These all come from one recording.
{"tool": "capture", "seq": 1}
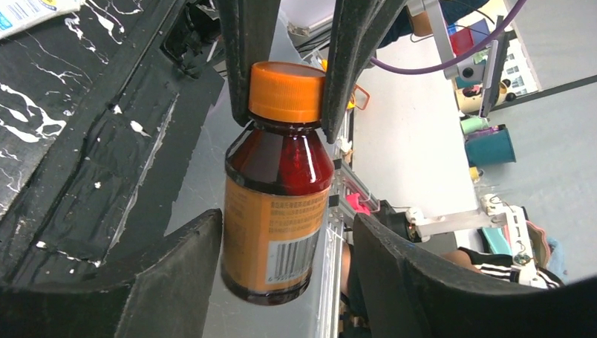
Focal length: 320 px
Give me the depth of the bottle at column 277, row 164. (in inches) 4.5
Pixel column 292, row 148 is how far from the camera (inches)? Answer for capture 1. 4.5
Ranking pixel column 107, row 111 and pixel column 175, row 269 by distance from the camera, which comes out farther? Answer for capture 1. pixel column 107, row 111
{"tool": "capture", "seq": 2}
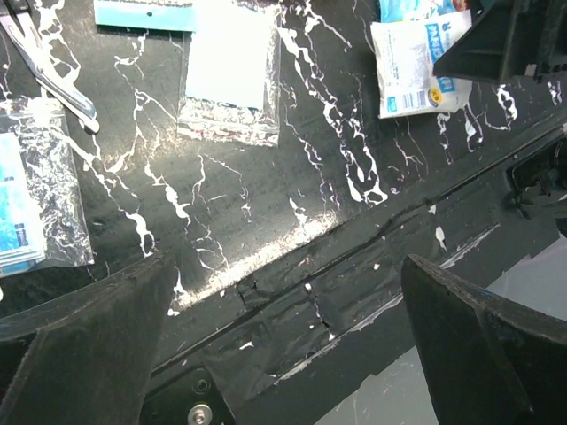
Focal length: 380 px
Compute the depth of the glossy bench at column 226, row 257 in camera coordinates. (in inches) 13.0
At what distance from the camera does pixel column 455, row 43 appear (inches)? 13.6
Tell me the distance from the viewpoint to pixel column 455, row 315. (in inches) 4.0
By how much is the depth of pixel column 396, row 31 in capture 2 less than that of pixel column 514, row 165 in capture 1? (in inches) 80.0
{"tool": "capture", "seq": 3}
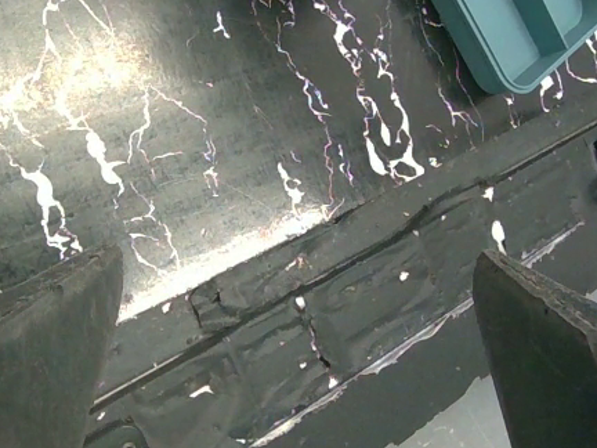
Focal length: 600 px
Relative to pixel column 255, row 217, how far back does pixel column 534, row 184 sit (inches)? 4.2
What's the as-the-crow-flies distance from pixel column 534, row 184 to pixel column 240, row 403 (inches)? 10.8
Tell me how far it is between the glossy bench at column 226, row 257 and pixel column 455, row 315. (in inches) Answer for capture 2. 9.8
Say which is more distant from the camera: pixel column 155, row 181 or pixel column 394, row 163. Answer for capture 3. pixel column 394, row 163
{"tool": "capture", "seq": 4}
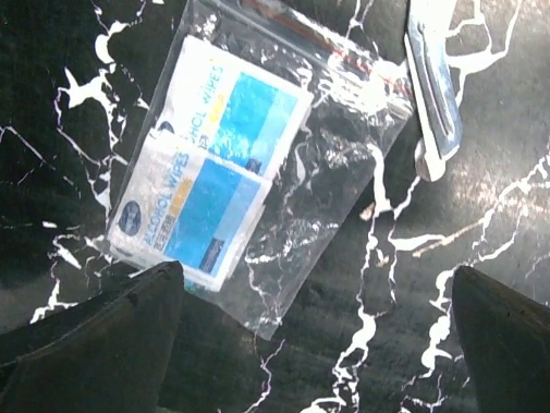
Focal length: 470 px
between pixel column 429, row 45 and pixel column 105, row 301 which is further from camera pixel column 429, row 45
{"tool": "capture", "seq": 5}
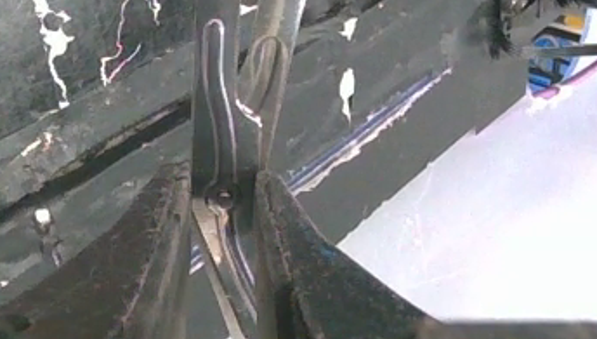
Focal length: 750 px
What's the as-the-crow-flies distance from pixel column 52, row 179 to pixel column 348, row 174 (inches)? 6.8
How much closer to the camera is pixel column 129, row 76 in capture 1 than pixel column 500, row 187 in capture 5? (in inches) 5.6
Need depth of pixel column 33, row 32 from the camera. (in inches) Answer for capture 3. 11.7
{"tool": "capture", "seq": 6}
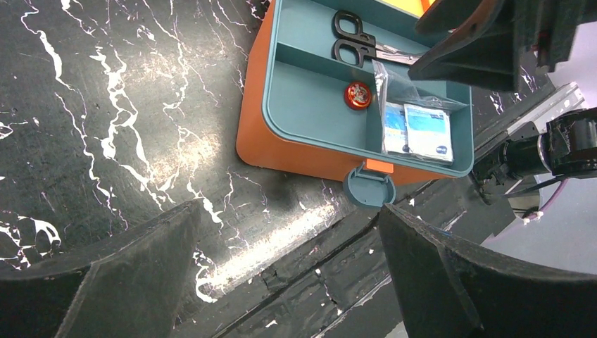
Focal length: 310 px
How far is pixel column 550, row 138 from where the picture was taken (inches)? 16.7
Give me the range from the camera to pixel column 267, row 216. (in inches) 13.5
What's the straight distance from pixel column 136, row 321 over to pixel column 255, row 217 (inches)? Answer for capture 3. 3.4
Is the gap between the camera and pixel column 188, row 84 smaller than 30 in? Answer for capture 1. Yes.
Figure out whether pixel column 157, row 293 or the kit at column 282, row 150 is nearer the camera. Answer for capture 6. pixel column 157, row 293
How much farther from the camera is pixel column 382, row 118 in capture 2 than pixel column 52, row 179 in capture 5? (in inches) 4.9
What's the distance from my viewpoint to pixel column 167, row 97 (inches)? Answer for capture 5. 11.3
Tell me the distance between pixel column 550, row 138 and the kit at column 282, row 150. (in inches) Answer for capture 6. 16.1
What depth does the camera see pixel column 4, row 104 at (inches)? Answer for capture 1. 11.3
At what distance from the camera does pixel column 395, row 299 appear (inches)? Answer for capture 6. 15.1
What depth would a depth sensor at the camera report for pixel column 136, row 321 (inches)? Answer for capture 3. 12.6
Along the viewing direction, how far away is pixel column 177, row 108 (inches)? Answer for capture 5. 11.7
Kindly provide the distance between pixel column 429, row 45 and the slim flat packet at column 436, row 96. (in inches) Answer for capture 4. 0.7
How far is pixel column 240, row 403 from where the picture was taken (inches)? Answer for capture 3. 13.7
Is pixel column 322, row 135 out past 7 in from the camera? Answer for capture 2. Yes.
